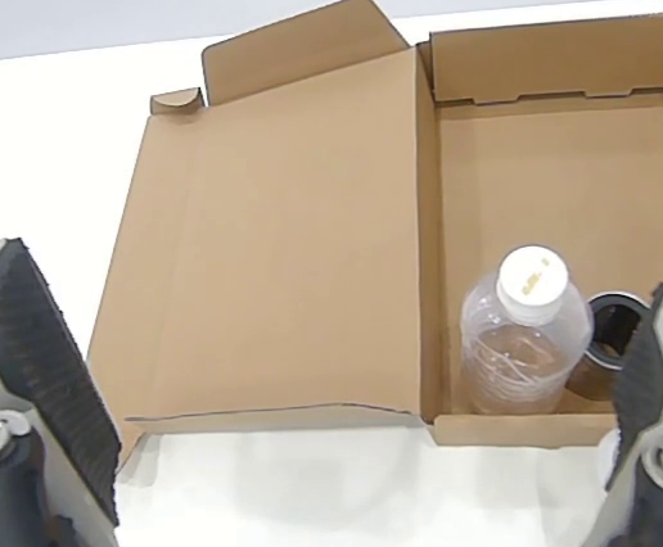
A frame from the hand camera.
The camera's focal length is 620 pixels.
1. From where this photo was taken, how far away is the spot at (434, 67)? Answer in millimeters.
516 millimeters
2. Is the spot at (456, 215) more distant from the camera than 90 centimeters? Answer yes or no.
no
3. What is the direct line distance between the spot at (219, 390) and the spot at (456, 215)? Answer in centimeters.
23.0 centimeters
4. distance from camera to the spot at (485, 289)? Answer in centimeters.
31.3 centimeters
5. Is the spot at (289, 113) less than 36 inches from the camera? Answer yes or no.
yes
